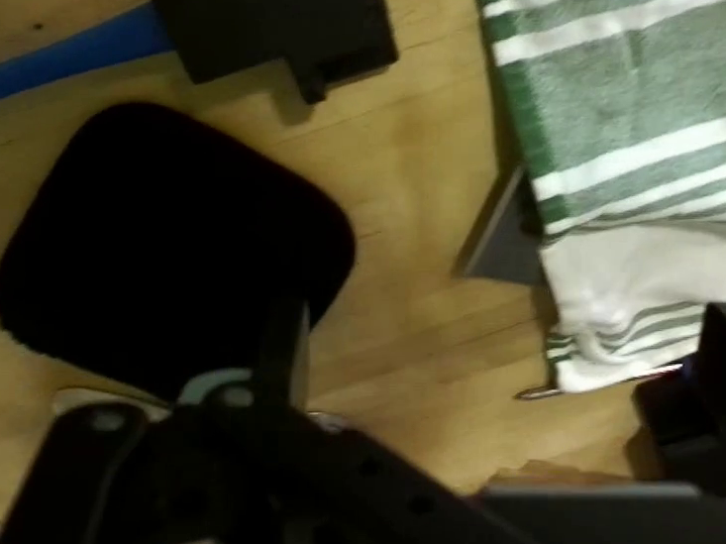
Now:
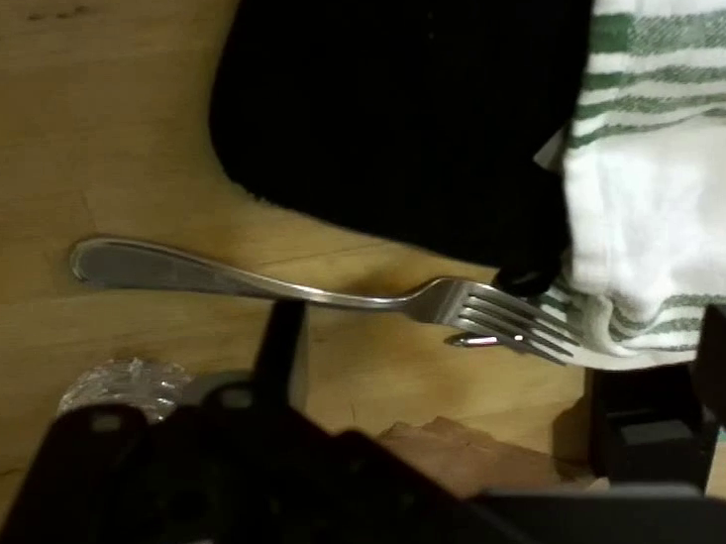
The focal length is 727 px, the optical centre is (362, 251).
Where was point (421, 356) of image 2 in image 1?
[499, 412]
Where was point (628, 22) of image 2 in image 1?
[562, 199]
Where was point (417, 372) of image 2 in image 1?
[502, 429]
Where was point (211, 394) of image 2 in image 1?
on the gripper
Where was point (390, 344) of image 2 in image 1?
[476, 413]
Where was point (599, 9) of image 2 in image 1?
[538, 193]
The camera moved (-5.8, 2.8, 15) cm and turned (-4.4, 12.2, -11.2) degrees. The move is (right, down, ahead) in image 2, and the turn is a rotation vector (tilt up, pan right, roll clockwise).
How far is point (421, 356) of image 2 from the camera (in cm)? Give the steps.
In image 1: (499, 412)
Lens distortion: small
Corrected for the turn = (499, 412) rotated by (4.4, -12.2, 11.2) degrees = (315, 361)
Disparity in x = 315 − 421 = -106 px
Pixels from centre = 315 − 362 = -47 px
Depth = (focal length × move right − pixels from centre × move ahead) ÷ disparity = (727 × (-5.8) − (-47) × 15) ÷ (-106) = (-4216.6 − (-705)) ÷ (-106) = -3511.6 ÷ (-106) = 33.1 cm
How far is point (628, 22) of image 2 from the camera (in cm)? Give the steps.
In image 1: (562, 199)
Lens distortion: small
Corrected for the turn = (562, 199) rotated by (4.4, -12.2, 11.2) degrees = (415, 169)
Disparity in x = 415 − 628 = -213 px
Pixels from centre = 415 − 362 = 53 px
Depth = (focal length × move right − pixels from centre × move ahead) ÷ disparity = (727 × (-5.8) − 53 × 15) ÷ (-213) = (-4216.6 − 795) ÷ (-213) = -5011.6 ÷ (-213) = 23.5 cm
